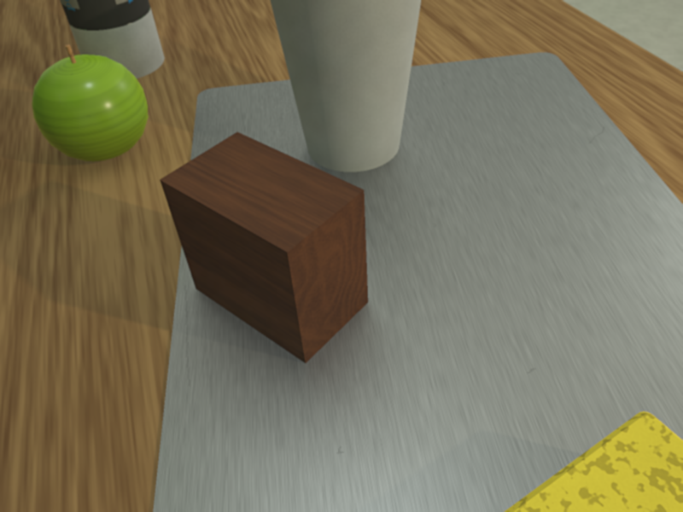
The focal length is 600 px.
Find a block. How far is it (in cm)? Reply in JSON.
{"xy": [272, 241], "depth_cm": 21.5}
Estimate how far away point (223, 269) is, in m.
0.26
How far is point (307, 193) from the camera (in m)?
0.23
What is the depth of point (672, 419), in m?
0.23
